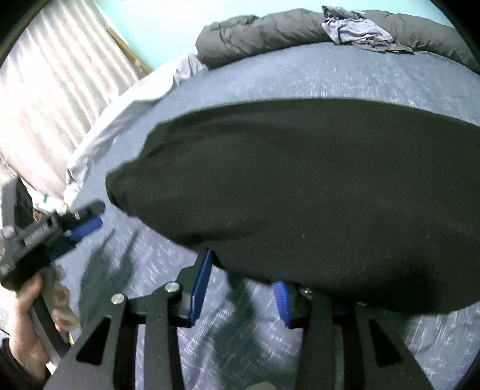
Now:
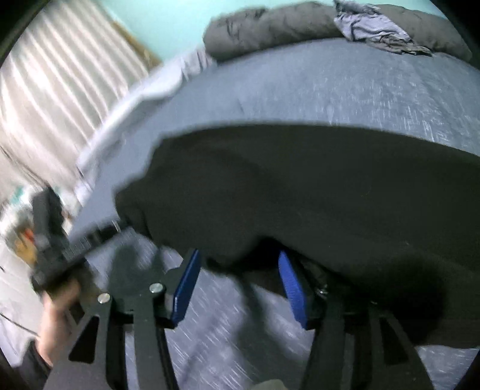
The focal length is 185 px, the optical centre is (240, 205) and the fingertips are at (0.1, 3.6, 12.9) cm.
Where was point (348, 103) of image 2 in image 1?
[339, 88]
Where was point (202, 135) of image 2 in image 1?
[201, 115]
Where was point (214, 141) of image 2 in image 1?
[213, 120]
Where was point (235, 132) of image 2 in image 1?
[235, 110]
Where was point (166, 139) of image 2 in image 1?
[162, 124]
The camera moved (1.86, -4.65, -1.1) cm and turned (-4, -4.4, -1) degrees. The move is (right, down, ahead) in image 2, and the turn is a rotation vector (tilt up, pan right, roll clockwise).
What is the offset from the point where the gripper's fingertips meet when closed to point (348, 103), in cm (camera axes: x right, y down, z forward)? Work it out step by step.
Same point in image 1: (339, 88)
Lens distortion: too large to triangulate
Depth by eye ≈ 18.9 cm
Right of the camera ≈ 14.5 cm
Down from the camera ≈ -13.7 cm
From the fingertips = (right, down, depth) - fingertips = (14.5, -13.7, 18.9) - (0.1, 3.6, 12.9) = (14.4, -17.3, 6.0) cm
Is that point where the fingertips would close? no
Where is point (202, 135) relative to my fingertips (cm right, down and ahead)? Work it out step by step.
Same point in image 1: (201, 115)
Lens distortion: too large to triangulate
Depth by eye ≈ 24.2 cm
Right of the camera ≈ -5.4 cm
Down from the camera ≈ -9.8 cm
From the fingertips = (right, down, depth) - fingertips = (-5.4, -9.8, 24.2) - (0.1, 3.6, 12.9) = (-5.5, -13.4, 11.3) cm
Is that point where the fingertips would close? no
